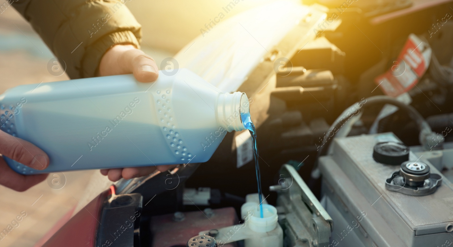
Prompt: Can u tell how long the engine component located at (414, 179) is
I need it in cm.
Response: About 6.1 centimeters.

